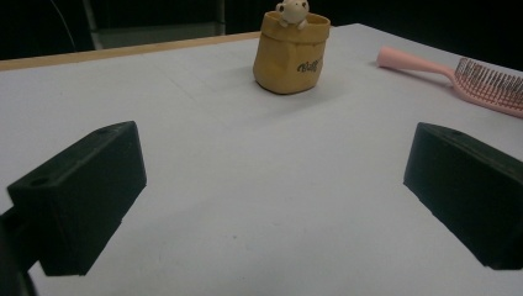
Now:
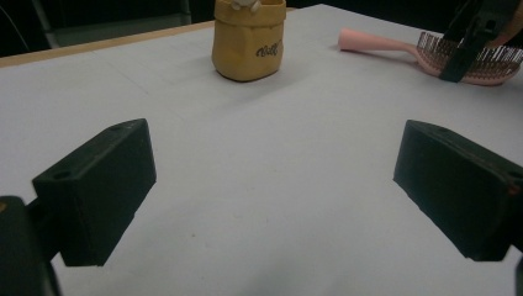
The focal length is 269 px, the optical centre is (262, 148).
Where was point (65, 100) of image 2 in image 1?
[118, 98]
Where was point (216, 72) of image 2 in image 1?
[256, 82]
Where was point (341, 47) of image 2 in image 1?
[379, 64]
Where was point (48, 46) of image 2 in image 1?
[93, 46]
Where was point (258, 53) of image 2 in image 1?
[299, 68]
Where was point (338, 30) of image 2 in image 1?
[378, 47]
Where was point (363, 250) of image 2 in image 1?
[398, 272]
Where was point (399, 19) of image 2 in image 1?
[437, 42]
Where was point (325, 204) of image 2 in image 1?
[360, 221]
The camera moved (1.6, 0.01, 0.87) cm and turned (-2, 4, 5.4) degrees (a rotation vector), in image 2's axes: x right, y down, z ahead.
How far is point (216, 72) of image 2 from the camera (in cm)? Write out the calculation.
In image 1: (256, 82)
Lens distortion: small
Corrected for the turn = (256, 82) rotated by (2, -4, -5.4) degrees = (230, 73)
Shift in x = 230 - 216 = 14 px
Pixels from centre = 230 - 262 = -32 px
Depth = (focal length * move right - pixels from centre * move ahead) / shift = (269 * 1.6 - (-32) * 0.87) / 14 = (430.4 - (-27.84)) / 14 = 458.24 / 14 = 32.7 cm
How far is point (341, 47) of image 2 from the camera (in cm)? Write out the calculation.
In image 1: (379, 64)
Lens distortion: small
Corrected for the turn = (379, 64) rotated by (2, -4, -5.4) degrees = (350, 46)
Shift in x = 350 - 341 = 9 px, too small to triangulate
Estimated depth ~ 40.1 cm
